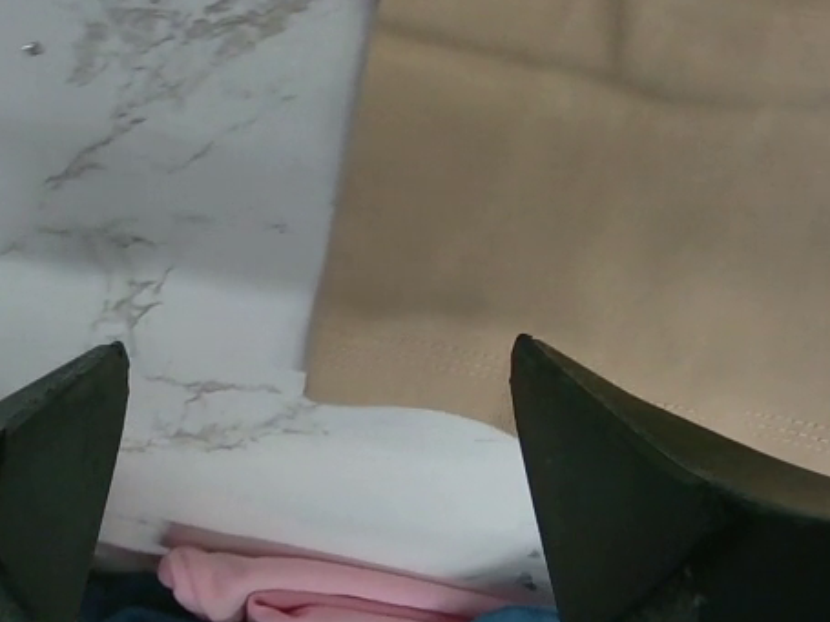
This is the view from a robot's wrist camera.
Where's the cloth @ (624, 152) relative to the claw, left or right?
Right.
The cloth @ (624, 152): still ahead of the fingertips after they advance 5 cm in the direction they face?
No.
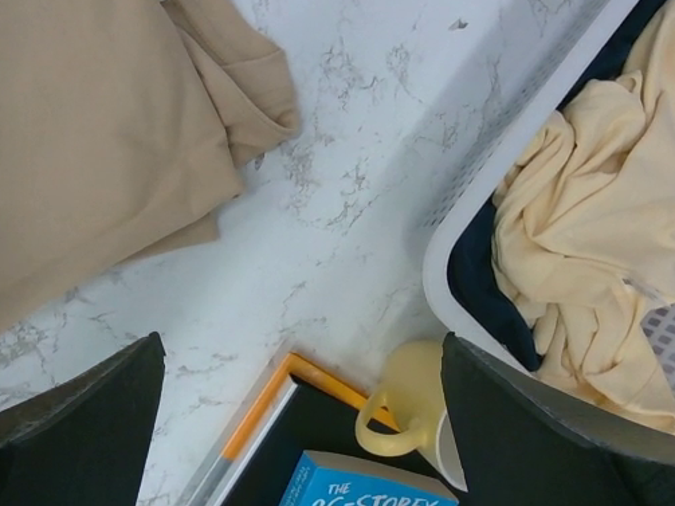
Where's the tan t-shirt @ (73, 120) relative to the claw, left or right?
Left.
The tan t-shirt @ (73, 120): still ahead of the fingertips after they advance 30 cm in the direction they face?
No.
